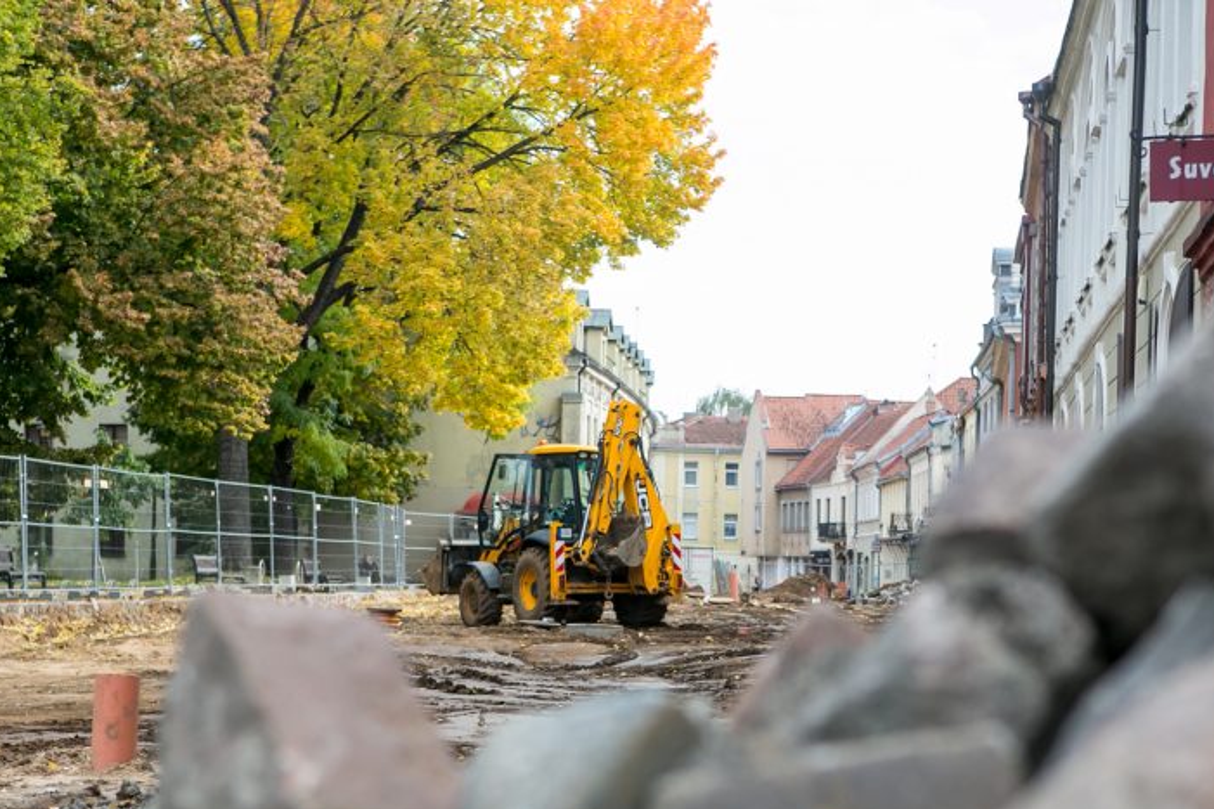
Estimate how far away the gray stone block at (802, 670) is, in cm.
257.8
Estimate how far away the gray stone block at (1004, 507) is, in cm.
251.6
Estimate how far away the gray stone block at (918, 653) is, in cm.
225.2
